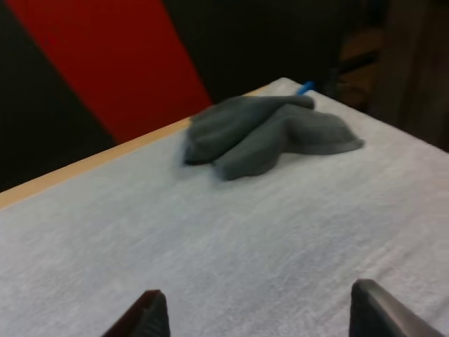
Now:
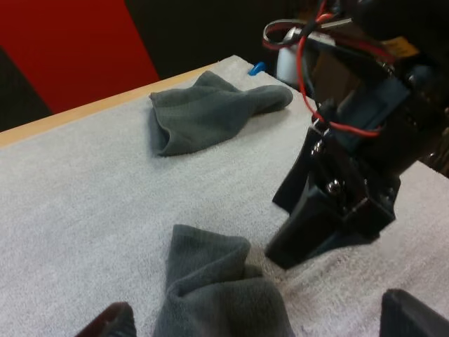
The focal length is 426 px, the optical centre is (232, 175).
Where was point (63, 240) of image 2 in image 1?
[126, 257]
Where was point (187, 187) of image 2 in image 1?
[238, 204]
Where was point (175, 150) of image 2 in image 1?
[225, 170]
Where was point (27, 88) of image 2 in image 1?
[96, 127]
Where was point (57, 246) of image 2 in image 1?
[121, 263]
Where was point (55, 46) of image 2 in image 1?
[118, 87]
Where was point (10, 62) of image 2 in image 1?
[81, 104]
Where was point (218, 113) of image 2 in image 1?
[265, 133]
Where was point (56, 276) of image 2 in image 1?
[121, 290]
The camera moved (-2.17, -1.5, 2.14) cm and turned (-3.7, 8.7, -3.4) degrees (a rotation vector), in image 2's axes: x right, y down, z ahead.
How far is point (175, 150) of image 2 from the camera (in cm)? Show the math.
In image 1: (225, 170)
Lens distortion: small
Without the rotation = (225, 170) rotated by (3.7, -8.7, 3.4) degrees = (161, 140)
Shift in x = 161 - 175 = -14 px
Pixels from centre = 161 - 232 = -71 px
Depth = (focal length · move right - pixels from centre · move ahead) / shift = (426 · (-2.17) - (-71) · 2.14) / (-14) = (-924.42 - (-151.94)) / (-14) = -772.48 / (-14) = 55.2 cm
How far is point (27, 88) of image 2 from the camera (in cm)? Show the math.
In image 1: (96, 127)
Lens distortion: small
Without the rotation = (96, 127) rotated by (3.7, -8.7, 3.4) degrees = (23, 84)
Shift in x = 23 - 27 = -4 px, too small to triangulate
Depth ≈ 94.5 cm
